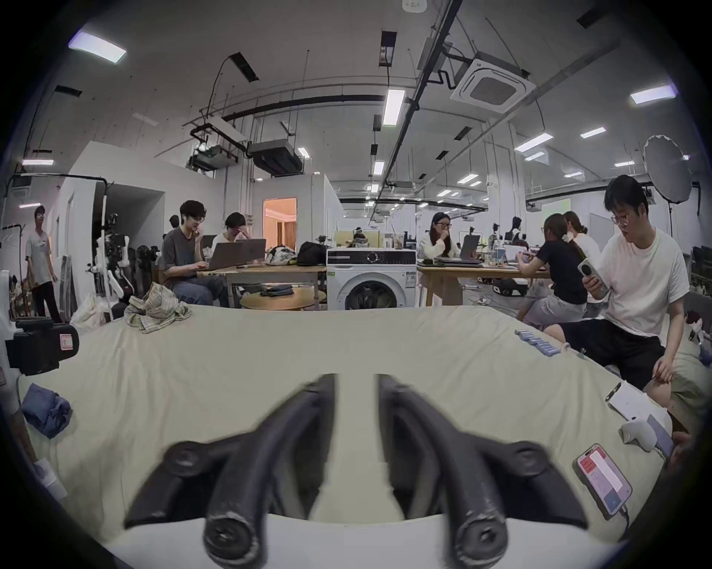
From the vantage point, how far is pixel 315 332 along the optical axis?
28.49 inches

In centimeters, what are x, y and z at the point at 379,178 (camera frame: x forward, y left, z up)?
(761.2, -93.4, 420.1)

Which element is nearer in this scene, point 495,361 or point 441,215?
point 495,361

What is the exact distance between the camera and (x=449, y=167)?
7.12 m

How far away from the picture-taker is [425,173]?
765.5cm

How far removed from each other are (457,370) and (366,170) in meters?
8.42

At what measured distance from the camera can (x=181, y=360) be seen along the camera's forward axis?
1.434ft

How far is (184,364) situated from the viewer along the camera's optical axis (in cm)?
42.4

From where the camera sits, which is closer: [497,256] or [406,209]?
[497,256]

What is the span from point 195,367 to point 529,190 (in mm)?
10296

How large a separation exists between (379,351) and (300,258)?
1.04 m

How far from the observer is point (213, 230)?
16.201 ft

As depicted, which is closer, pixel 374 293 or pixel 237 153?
pixel 374 293

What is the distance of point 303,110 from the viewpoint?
15.378 feet

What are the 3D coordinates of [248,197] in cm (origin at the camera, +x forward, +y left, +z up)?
(554.3, 327.3, 265.9)

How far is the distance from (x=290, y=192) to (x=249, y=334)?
20.106ft

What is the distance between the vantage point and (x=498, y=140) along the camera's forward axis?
4.51 m
